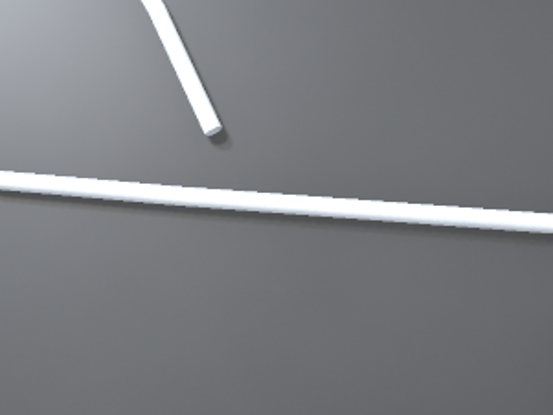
The spot at pixel (136, 28) sits 190mm from the camera.
In this image, the depth of the spot at pixel (526, 368) is roughly 173mm.
In the real scene, the spot at pixel (171, 144) and the spot at pixel (304, 283) are separated by 47mm, point to point.
